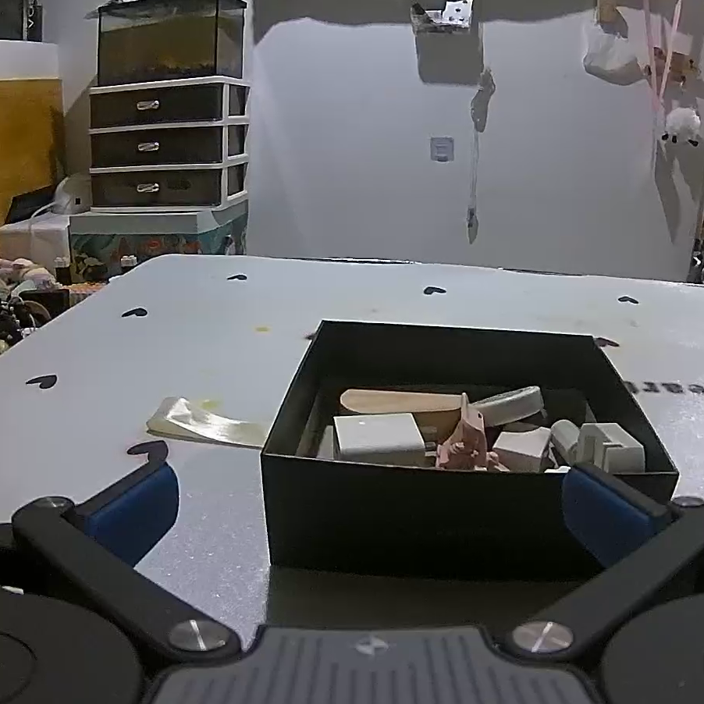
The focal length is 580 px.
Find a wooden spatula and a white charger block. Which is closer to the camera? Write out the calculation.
Wooden spatula: at (399, 402), depth ≈ 39.2 cm
White charger block: at (378, 436), depth ≈ 34.4 cm
Compare the depths: 34.4 < 39.2
Answer: white charger block
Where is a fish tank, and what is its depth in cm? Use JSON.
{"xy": [168, 39], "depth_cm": 110.2}
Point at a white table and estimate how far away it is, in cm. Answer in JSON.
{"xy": [215, 339], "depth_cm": 54.9}
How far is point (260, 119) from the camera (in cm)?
133.6
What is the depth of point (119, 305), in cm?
63.5
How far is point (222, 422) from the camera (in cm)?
40.4
